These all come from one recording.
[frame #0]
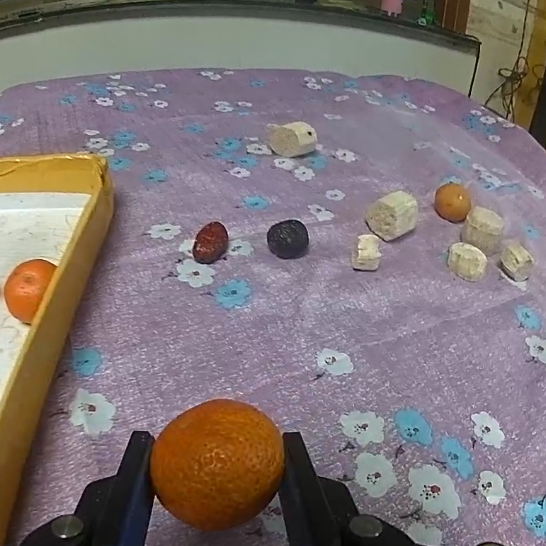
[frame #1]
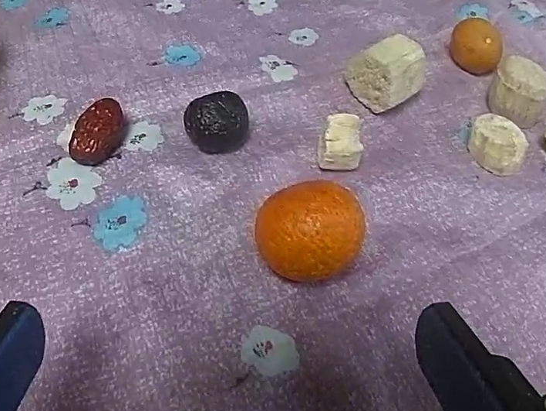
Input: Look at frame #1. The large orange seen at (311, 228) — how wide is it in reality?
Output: 1.3 inches
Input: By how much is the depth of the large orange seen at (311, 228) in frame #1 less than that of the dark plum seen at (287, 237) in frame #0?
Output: 4.7 inches
